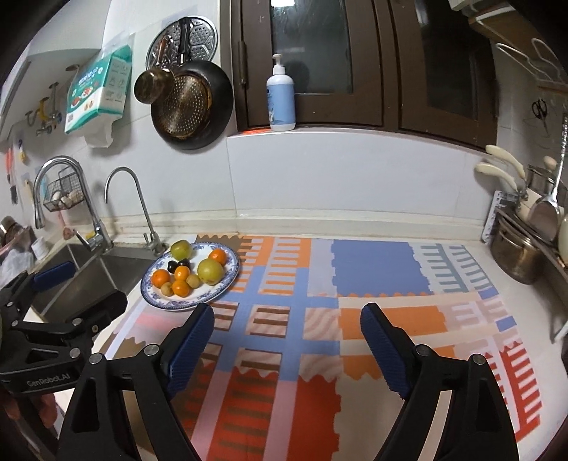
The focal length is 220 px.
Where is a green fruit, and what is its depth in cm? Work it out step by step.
Location: (209, 271)
Endpoints: (201, 280), (219, 262)
Apparent size = √((219 - 201)² + (280 - 262)²) = 25 px
True size ≈ 4.6 cm
Distance = focal length × true size / apparent size = 220 × 4.6 / 25 = 40.5 cm
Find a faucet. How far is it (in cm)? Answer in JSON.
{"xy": [154, 244], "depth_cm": 51.2}
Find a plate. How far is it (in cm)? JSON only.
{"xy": [204, 293], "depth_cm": 36.7}
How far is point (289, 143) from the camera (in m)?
0.44
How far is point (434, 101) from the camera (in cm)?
37.3
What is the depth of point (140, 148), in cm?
47.4
